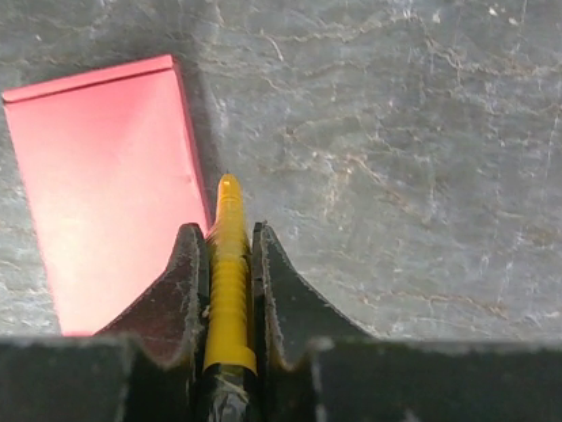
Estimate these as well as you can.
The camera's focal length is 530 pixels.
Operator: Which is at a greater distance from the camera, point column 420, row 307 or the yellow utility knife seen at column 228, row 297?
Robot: point column 420, row 307
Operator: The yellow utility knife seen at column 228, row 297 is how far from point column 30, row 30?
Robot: approximately 21.1 cm
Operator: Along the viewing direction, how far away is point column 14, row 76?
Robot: approximately 25.3 cm
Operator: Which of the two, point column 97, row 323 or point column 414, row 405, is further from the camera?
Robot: point column 97, row 323
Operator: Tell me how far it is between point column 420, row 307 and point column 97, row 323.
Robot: approximately 16.2 cm
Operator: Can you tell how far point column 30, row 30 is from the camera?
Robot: approximately 24.8 cm
